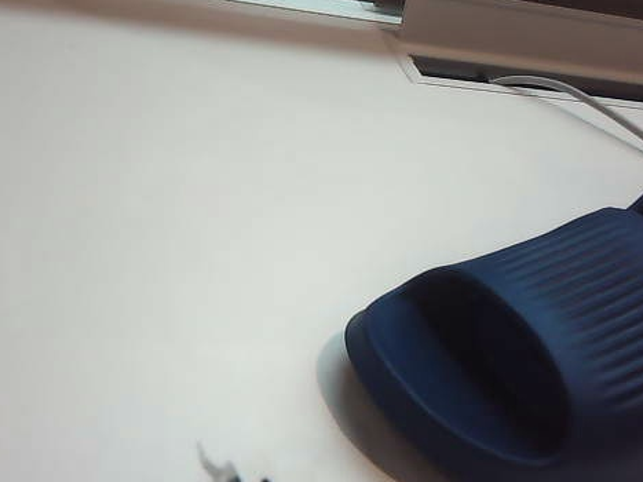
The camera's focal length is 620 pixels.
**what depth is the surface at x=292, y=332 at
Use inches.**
That's 11.4 inches.

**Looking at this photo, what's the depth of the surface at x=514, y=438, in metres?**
0.232 metres or so.

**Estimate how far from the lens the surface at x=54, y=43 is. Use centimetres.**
About 49.6 centimetres.

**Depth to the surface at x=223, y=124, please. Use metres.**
I'd estimate 0.440 metres.

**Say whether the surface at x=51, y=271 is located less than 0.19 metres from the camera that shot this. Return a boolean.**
False

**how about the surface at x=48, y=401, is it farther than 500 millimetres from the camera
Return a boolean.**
False

